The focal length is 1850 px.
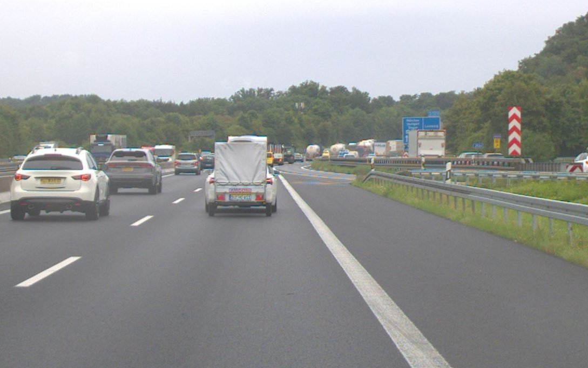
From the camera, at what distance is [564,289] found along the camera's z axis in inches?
821

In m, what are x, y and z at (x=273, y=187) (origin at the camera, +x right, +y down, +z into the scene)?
(-0.49, 0.09, 43.72)

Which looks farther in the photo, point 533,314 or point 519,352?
point 533,314

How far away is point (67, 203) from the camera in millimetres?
40431

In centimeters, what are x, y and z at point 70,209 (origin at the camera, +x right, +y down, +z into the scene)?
(-500, 57, 4134)

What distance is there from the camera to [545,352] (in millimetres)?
14206

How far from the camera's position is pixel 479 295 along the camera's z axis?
19954 millimetres

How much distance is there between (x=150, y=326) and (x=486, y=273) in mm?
8424

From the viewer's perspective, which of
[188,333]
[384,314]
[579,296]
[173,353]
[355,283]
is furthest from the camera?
[355,283]

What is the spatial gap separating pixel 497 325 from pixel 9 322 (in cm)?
437

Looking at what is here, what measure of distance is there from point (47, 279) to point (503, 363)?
935 centimetres

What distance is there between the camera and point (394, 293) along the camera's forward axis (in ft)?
66.3

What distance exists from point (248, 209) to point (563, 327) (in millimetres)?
28128

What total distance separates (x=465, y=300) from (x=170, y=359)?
6542 millimetres

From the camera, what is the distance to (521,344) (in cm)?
1497

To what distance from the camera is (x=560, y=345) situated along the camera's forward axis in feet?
49.2

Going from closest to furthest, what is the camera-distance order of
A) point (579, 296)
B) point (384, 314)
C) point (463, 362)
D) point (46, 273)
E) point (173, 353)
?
point (463, 362), point (173, 353), point (384, 314), point (579, 296), point (46, 273)

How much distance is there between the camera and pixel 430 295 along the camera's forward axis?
19866mm

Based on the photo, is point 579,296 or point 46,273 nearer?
point 579,296

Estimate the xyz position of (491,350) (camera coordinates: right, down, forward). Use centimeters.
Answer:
(154, 129, 1446)

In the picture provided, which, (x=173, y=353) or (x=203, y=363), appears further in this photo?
(x=173, y=353)

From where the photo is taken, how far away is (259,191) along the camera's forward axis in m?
43.7

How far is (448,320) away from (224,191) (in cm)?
2775
